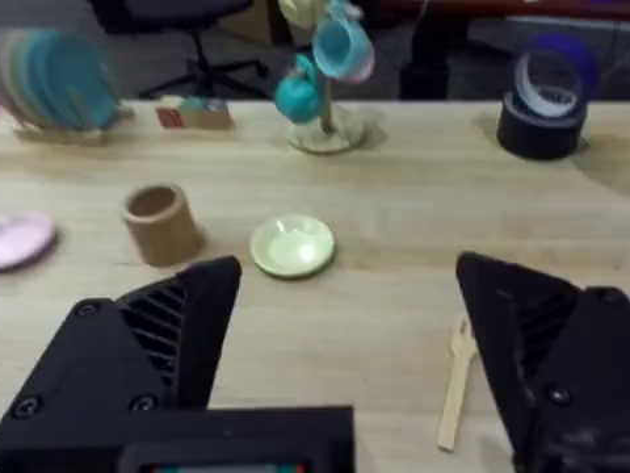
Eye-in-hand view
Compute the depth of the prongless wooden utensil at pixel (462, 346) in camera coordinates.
It's 0.383 m away.

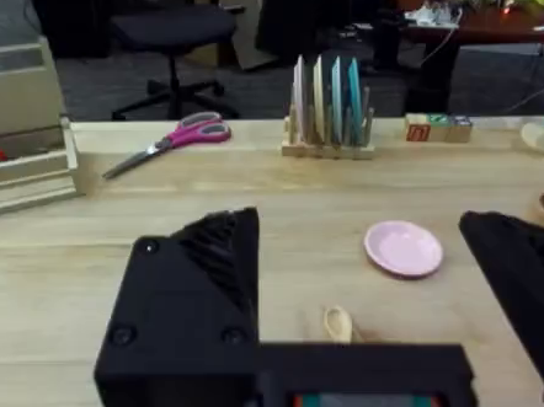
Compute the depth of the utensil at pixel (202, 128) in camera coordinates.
It's 0.657 m away.

